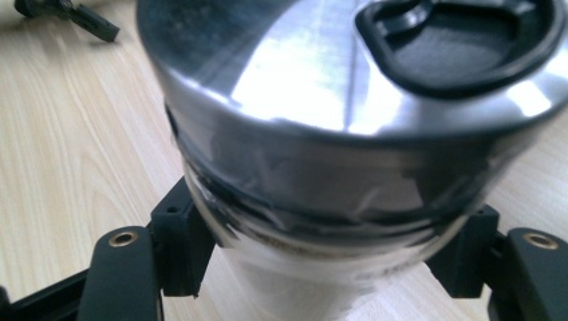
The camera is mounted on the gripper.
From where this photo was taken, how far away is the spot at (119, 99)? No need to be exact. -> About 27 centimeters.
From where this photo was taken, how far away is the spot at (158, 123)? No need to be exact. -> About 25 centimeters.
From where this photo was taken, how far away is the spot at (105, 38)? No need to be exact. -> About 31 centimeters.
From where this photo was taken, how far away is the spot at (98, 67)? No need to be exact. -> About 30 centimeters.
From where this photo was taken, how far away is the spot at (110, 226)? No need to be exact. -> About 19 centimeters.
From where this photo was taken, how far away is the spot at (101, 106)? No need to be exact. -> About 26 centimeters.
